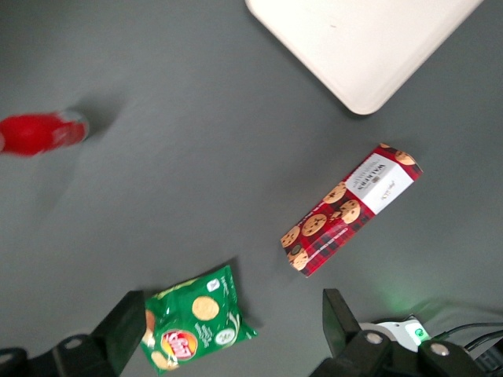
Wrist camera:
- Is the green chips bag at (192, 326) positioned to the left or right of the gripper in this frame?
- left
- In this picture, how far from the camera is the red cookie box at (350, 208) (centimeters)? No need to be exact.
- approx. 45 centimeters
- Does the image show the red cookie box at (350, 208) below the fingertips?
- no
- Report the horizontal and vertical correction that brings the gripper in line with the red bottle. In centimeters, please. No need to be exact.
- left: 23 centimeters and up: 9 centimeters
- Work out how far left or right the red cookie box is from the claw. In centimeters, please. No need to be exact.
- right: 16 centimeters
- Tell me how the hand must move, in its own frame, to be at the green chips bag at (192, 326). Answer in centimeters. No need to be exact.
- left: 9 centimeters, down: 23 centimeters and forward: 31 centimeters
